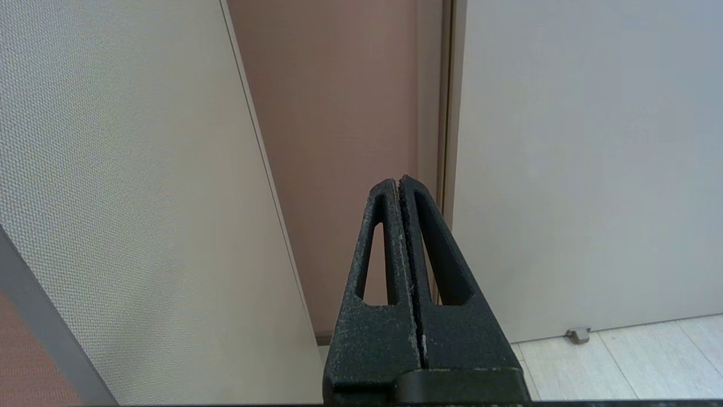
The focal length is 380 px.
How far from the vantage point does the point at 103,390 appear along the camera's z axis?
0.691ft

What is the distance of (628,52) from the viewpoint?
1.702ft

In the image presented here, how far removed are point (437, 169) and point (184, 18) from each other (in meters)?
0.442

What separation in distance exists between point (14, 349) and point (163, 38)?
242mm

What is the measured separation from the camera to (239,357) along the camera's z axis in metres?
0.400

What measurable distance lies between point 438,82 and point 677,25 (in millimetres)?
321

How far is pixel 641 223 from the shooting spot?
694 mm

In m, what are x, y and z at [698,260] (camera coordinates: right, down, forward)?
(0.694, 0.117, 0.756)

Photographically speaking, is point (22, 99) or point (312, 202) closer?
point (22, 99)

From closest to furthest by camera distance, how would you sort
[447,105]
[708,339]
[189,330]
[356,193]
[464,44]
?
[189,330] → [464,44] → [447,105] → [356,193] → [708,339]

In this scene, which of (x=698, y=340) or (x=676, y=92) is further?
(x=698, y=340)

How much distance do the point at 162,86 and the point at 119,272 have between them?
0.507 feet

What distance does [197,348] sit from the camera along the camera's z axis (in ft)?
1.029

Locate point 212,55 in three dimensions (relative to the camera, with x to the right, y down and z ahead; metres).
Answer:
(-0.164, -0.163, 0.413)

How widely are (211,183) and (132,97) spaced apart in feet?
0.424

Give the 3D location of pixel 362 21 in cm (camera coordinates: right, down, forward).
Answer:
(0.1, -27.4, 56.3)

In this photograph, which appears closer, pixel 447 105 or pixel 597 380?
pixel 447 105

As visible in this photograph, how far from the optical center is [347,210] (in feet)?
2.480

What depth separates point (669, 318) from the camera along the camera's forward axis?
2.853 feet

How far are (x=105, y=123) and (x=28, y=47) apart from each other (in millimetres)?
55

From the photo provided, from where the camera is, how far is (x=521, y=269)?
75.9 centimetres

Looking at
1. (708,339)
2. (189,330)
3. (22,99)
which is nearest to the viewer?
(22,99)

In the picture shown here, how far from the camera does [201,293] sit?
0.333 meters
